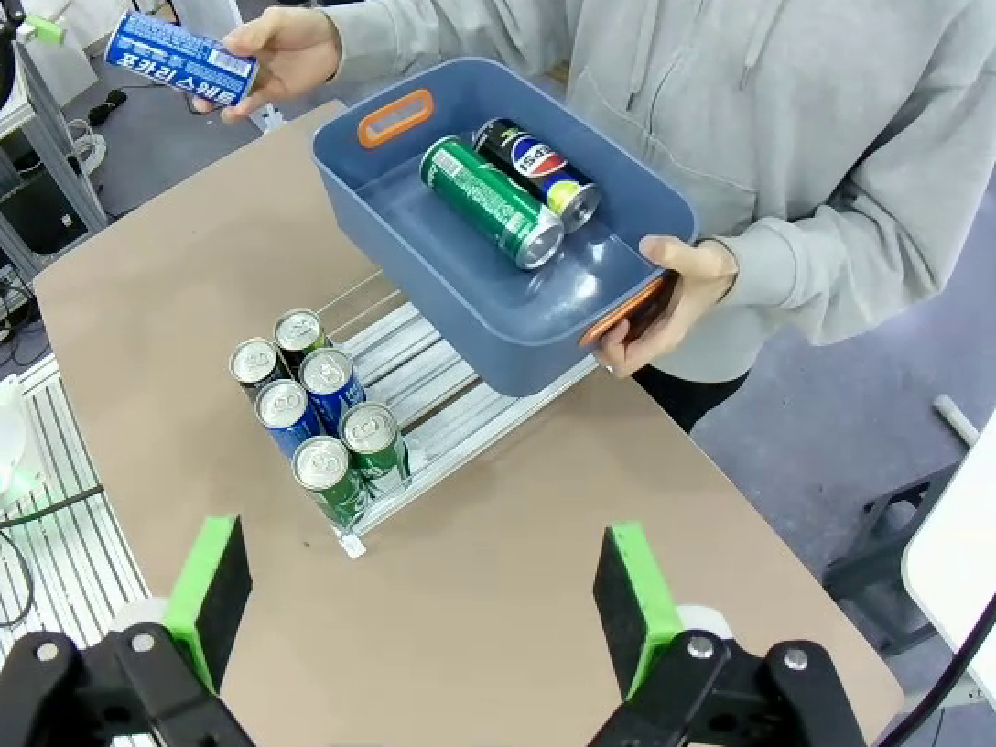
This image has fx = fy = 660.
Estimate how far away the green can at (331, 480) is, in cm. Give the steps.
Actual span ≈ 4.8 cm
Edges: (311, 497), (351, 464)
Span in the image = √((351 - 311)² + (497 - 464)²) = 52 px
Distance = focal length × actual span / span in the image = 660 × 4.8 / 52 = 60.9 cm
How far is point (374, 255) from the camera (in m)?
0.56
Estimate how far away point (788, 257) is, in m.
0.45
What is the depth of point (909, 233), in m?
0.44
